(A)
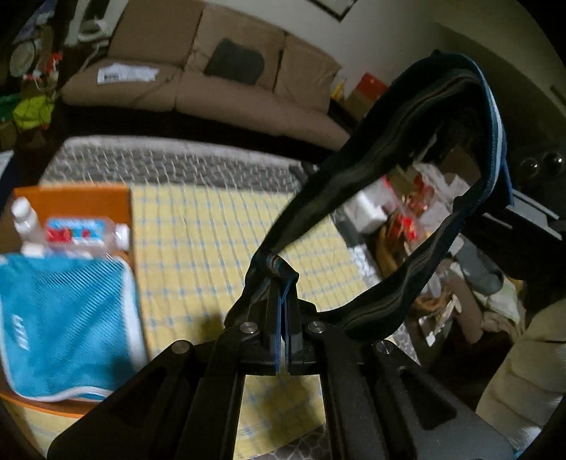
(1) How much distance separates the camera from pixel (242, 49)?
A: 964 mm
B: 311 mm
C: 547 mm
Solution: A
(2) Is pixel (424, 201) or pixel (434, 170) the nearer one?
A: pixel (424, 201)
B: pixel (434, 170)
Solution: A
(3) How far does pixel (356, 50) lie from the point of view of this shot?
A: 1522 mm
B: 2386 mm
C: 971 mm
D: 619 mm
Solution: A
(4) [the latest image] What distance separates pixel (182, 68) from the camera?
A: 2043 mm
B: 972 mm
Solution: B
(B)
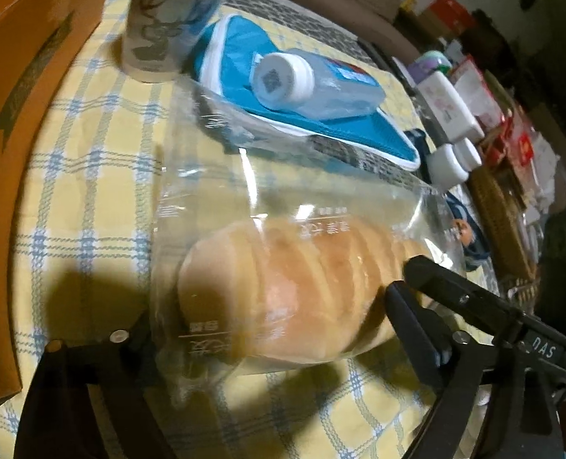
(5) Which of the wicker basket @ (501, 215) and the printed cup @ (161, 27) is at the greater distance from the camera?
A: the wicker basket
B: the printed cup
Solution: A
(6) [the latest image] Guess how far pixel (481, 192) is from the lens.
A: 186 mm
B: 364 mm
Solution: B
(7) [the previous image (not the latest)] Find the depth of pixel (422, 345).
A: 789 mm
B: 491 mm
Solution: B
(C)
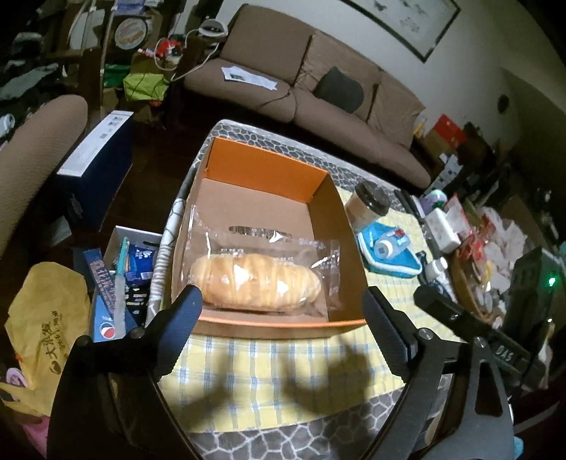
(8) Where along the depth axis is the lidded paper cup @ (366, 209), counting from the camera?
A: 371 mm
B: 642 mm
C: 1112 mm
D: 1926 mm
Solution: A
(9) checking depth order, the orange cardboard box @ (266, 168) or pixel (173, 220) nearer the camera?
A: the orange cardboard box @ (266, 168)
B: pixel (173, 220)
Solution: B
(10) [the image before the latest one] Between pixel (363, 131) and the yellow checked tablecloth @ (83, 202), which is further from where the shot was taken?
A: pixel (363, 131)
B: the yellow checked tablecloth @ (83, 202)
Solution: A
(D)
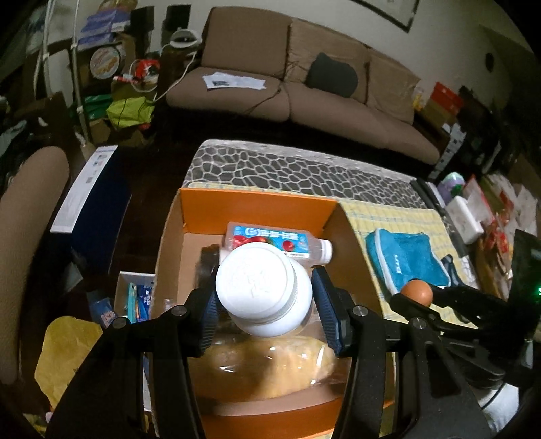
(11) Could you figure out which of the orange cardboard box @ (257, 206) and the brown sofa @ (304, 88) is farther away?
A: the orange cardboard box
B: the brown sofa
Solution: B
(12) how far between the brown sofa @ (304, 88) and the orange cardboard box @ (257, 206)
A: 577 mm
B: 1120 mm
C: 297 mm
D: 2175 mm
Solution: B
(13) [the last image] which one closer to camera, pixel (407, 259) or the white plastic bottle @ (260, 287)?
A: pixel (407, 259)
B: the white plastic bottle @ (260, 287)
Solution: B
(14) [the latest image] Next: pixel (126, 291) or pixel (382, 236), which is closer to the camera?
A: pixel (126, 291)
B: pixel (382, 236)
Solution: B
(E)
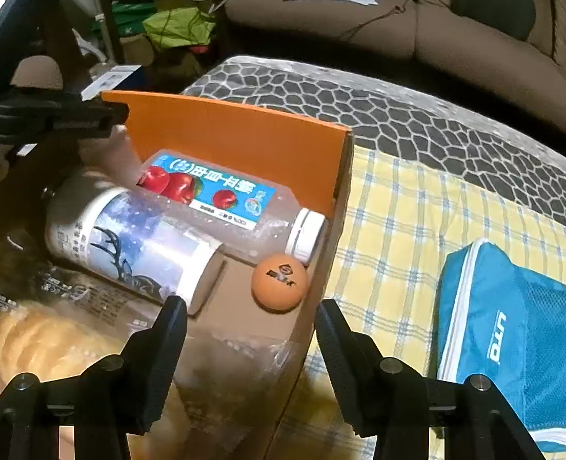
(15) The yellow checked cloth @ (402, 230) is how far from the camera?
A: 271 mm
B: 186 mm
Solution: A
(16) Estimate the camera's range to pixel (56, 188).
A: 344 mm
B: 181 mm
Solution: B
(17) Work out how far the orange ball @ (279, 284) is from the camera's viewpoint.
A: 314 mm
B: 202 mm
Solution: B
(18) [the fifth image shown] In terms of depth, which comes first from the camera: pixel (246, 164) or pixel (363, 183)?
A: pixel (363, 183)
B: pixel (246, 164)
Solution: B
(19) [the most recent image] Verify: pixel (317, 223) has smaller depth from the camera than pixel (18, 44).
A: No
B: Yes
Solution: A
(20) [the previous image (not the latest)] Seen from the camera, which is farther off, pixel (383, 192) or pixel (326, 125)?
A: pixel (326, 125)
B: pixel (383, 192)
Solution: A
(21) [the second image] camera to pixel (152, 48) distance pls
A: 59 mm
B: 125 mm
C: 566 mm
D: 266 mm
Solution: B
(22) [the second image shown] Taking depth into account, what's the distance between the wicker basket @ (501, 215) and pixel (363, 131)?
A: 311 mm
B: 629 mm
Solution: A
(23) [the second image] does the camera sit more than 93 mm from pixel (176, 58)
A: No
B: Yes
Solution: B
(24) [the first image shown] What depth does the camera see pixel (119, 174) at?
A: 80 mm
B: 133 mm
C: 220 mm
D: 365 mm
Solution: D
